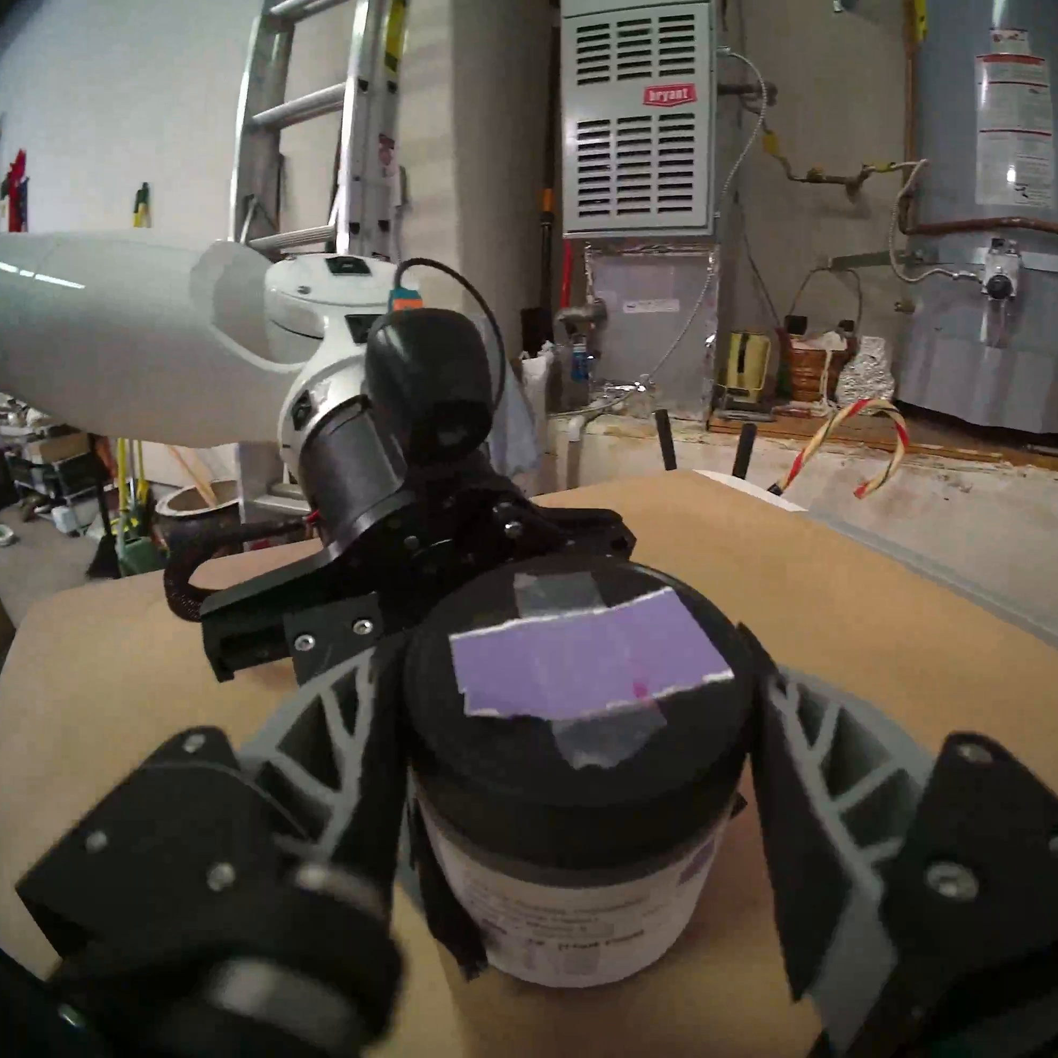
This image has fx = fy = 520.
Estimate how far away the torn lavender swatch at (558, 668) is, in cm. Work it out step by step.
True size ≈ 5.2 cm
Edge pixels: (458, 689), (707, 638)
Apparent size = √((707 − 458)² + (689 − 638)²) = 254 px
Distance from the camera = focal length × true size / apparent size = 520 × 5.2 / 254 = 10.6 cm
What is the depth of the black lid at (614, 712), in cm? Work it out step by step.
True size ≈ 6.3 cm
Edge pixels: (406, 712), (750, 712)
Apparent size = 750 − 406 = 344 px
Distance from the camera = focal length × true size / apparent size = 520 × 6.3 / 344 = 9.5 cm
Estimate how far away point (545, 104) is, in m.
1.528
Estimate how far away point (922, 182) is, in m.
1.168
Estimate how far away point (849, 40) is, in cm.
133.1
